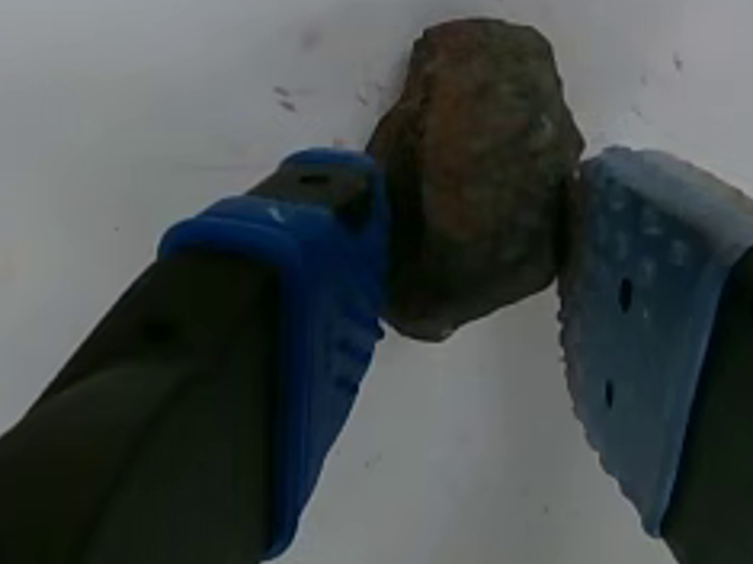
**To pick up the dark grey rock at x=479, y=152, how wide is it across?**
19 mm

